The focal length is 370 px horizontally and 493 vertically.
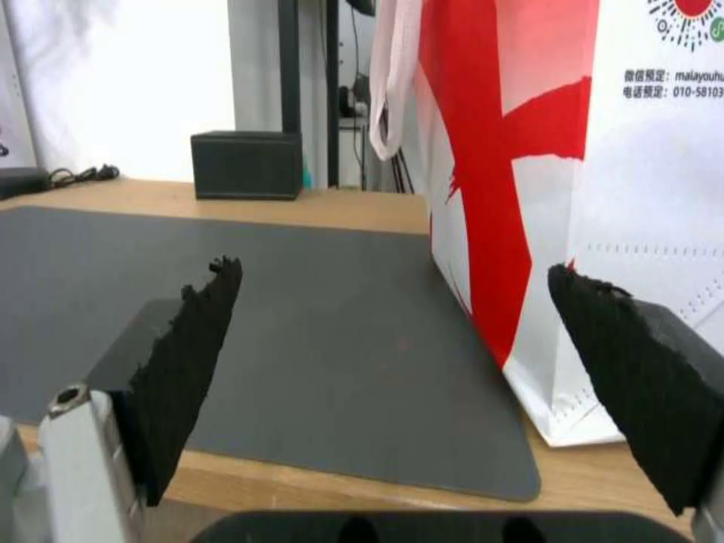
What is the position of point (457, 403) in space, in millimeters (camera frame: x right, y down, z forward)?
(66, 69, 251)

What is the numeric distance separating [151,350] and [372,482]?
147 mm

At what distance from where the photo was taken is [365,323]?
1.117 feet

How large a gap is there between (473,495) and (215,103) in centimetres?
86.0

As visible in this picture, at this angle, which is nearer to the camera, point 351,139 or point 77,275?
point 77,275

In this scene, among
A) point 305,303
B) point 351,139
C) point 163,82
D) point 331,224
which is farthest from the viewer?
point 351,139

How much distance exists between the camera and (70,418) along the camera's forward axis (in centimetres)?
6.9

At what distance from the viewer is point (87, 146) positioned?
918 mm

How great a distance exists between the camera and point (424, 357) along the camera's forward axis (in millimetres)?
295

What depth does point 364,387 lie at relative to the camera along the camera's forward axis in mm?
266

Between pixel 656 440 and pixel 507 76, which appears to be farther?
pixel 507 76

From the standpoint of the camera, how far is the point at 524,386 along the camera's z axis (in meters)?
0.226

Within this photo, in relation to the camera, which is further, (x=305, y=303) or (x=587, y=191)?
(x=305, y=303)

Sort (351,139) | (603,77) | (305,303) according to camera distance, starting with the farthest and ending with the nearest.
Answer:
1. (351,139)
2. (305,303)
3. (603,77)

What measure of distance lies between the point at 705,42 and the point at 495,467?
0.187 m

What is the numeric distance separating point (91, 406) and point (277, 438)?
0.164m

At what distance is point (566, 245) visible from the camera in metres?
0.189

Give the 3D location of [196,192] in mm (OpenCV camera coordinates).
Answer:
(-335, -117, 738)

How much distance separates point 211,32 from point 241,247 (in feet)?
1.703

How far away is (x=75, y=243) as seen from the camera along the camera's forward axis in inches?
20.30

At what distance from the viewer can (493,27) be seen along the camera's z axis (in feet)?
0.703

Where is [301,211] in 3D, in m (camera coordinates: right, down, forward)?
(-0.110, -0.079, 0.664)

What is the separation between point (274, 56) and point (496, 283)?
96.3 cm
